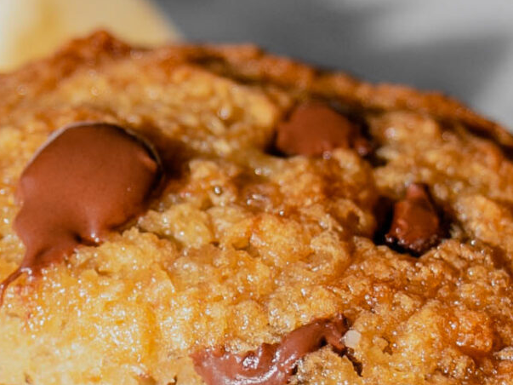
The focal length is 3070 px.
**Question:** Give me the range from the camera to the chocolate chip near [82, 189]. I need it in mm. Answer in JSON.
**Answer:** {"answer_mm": 234}

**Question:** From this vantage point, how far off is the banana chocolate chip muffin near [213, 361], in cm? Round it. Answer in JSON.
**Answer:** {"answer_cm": 23}

